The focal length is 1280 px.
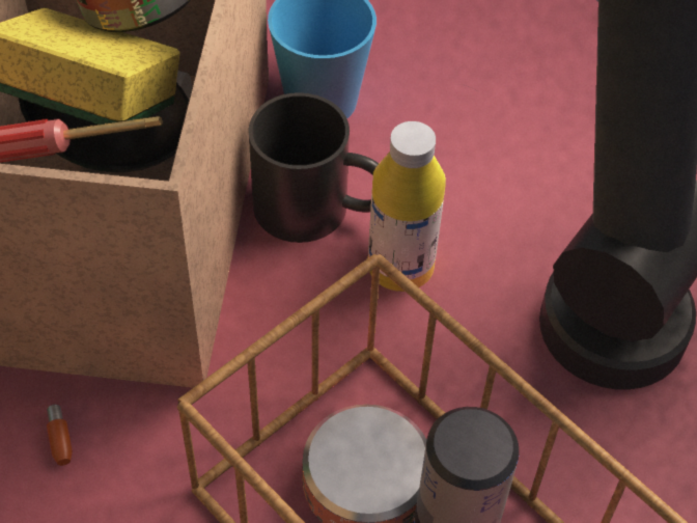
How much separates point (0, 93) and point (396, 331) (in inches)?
14.07

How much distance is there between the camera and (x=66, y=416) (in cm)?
87.9

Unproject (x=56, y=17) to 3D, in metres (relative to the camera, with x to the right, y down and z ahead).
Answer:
(-0.202, -0.169, 0.880)

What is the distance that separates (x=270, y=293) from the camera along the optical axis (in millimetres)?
943

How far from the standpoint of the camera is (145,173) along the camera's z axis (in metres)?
1.00

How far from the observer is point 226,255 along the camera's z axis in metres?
0.93

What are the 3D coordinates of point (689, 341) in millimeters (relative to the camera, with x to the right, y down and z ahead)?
(239, 56, 896)

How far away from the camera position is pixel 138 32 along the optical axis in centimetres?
103.3

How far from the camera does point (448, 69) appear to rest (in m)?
1.08

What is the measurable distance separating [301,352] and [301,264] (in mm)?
78

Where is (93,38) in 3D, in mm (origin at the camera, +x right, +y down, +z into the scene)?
(-171, -149, 854)

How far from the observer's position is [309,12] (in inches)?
40.29

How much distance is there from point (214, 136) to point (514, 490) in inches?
12.04

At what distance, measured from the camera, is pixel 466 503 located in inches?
28.59

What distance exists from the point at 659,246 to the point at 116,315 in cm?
35.1

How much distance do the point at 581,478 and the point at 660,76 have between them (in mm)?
295

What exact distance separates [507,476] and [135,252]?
0.844 feet

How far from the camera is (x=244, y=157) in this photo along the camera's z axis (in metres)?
0.97
